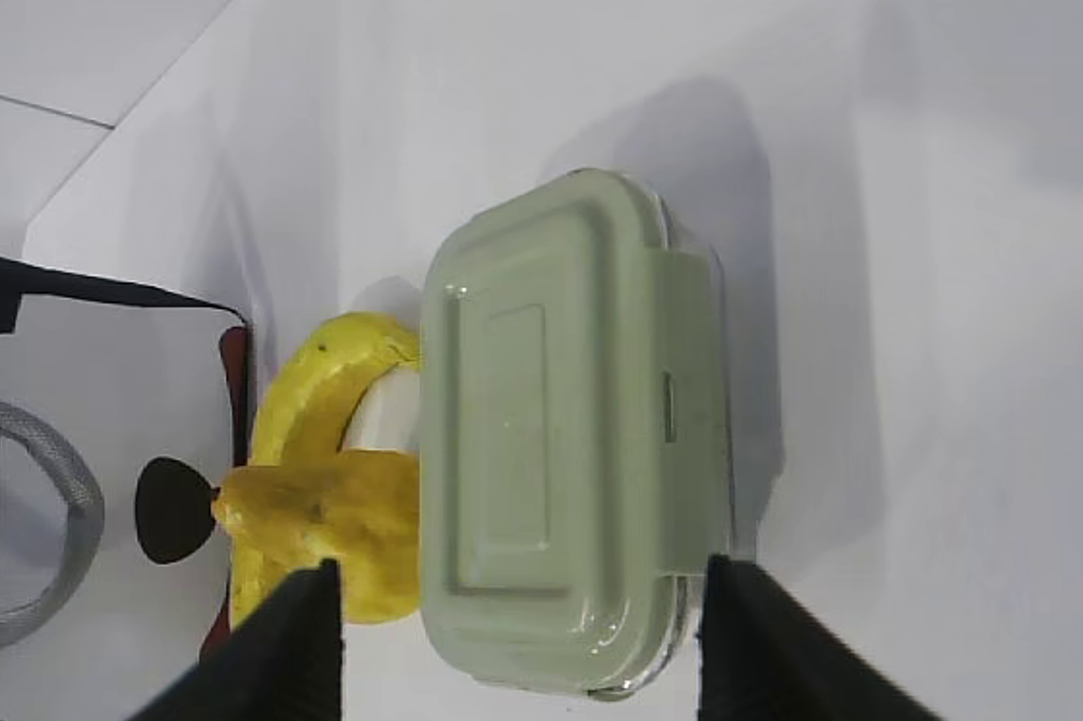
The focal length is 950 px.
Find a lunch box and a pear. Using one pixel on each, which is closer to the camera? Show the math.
Lunch box: pixel (561, 418), depth ≈ 25.1 cm
Pear: pixel (339, 517), depth ≈ 33.8 cm
Depths: 25.1 < 33.8
Answer: lunch box
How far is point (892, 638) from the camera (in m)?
0.241
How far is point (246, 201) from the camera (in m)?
0.550
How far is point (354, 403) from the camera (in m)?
0.427
